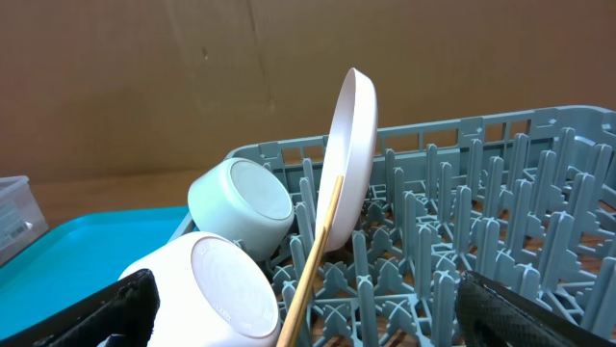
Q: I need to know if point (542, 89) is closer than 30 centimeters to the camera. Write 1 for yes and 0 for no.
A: 0
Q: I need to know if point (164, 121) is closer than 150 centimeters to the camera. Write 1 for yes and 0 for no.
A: 1
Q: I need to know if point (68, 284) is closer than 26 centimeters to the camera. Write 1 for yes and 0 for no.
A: 0
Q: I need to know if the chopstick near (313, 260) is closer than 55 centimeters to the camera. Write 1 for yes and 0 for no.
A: 1
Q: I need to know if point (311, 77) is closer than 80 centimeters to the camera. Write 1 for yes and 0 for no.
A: 1
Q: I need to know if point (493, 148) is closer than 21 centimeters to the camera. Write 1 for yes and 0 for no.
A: 0
